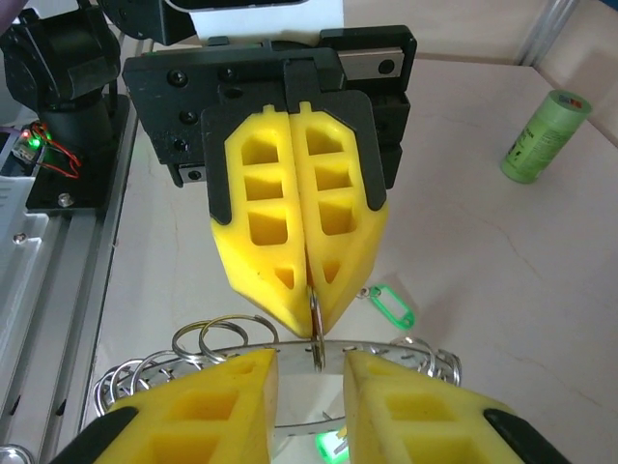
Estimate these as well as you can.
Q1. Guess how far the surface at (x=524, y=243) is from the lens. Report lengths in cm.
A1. 42.3

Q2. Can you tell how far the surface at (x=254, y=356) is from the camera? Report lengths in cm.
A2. 8.5

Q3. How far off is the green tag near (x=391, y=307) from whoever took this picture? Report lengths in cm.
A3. 34.2

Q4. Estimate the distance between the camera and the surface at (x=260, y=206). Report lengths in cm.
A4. 10.7

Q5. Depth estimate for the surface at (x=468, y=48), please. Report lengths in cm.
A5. 74.8

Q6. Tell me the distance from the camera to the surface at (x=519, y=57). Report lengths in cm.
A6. 77.2

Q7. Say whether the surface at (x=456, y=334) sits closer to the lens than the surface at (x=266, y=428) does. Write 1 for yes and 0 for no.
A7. 0

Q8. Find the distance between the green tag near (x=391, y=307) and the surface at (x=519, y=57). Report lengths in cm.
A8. 70.4

